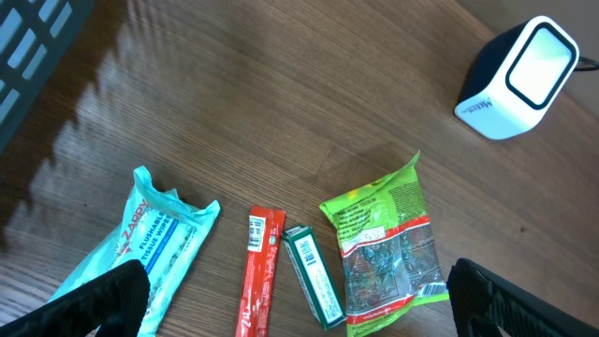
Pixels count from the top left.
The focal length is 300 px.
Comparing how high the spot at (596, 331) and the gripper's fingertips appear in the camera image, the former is lower.
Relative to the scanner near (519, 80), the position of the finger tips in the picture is lower.
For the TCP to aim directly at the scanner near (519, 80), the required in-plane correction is 25.6 centimetres to the right and 1.2 centimetres up.
